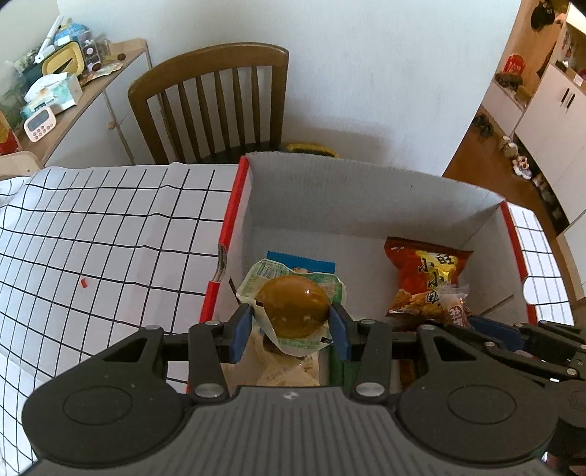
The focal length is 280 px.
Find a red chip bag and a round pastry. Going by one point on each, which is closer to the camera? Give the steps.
Red chip bag: pixel (426, 266), depth ~ 24.5 cm
Round pastry: pixel (296, 304), depth ~ 14.2 cm
Comparison: 14.2 < 24.5
Closer: round pastry
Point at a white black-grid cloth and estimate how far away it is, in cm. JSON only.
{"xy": [137, 232], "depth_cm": 31.2}
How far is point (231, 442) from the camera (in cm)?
4.3
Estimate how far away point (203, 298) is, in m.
0.275
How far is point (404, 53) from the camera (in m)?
0.711
